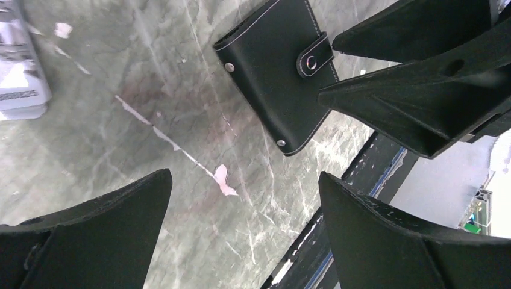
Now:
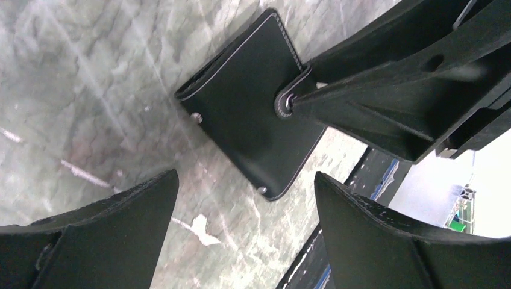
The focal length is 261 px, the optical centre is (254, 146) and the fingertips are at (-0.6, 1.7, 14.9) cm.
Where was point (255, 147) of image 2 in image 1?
[277, 102]
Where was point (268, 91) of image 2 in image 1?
[290, 51]
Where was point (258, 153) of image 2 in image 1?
[279, 107]
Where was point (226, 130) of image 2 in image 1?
[253, 82]
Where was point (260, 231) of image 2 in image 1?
[273, 192]
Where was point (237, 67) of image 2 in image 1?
[264, 27]
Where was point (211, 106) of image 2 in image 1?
[242, 59]
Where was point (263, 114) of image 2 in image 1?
[285, 72]
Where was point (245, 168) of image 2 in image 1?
[267, 118]
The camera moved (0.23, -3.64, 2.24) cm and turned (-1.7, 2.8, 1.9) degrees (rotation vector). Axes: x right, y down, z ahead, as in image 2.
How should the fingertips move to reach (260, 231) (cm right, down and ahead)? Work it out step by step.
Same point in image 1: (273, 192)
Lens distortion: small
Without the rotation = (273, 192) rotated by (1.7, -2.8, -1.9) degrees = (262, 184)
Disparity in y = 184 − 231 = -47 px
Pixels from centre = 184 − 146 = 38 px
Depth = (focal length × move down − pixels from centre × move ahead) ÷ disparity = (261 × (-3.64) − 38 × 2.24) ÷ (-47) = (-950.04 − 85.12) ÷ (-47) = -1035.16 ÷ (-47) = 22.0 cm
Right of the camera = (x − centre x) × depth ÷ focal length = (260 − 254) × 22.0 ÷ 261 = 0.5 cm
Down from the camera = (y − centre y) × depth ÷ focal length = (231 − 146) × 22.0 ÷ 261 = 7.2 cm
From the fingertips = (right, down, depth) − fingertips = (0.5, 7.2, 22.0) − (-0.6, 1.7, 14.9) = (1.1, 5.5, 7.1) cm
Would closing now pinch that exact spot? no
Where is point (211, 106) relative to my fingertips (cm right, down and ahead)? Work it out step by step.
Same point in image 1: (242, 59)
Lens distortion: small
Without the rotation = (242, 59) rotated by (1.7, -2.8, -1.9) degrees = (226, 51)
Disparity in y = 51 − 106 = -55 px
Pixels from centre = 51 − 146 = -95 px
Depth = (focal length × move down − pixels from centre × move ahead) ÷ disparity = (261 × (-3.64) − (-95) × 2.24) ÷ (-55) = (-950.04 − (-212.8)) ÷ (-55) = -737.24 ÷ (-55) = 13.4 cm
Right of the camera = (x − centre x) × depth ÷ focal length = (211 − 254) × 13.4 ÷ 261 = -2.2 cm
Down from the camera = (y − centre y) × depth ÷ focal length = (106 − 146) × 13.4 ÷ 261 = -2.1 cm
From the fingertips = (right, down, depth) − fingertips = (-2.2, -2.1, 13.4) − (-0.6, 1.7, 14.9) = (-1.6, -3.8, -1.5) cm
Would closing now pinch that exact spot? no
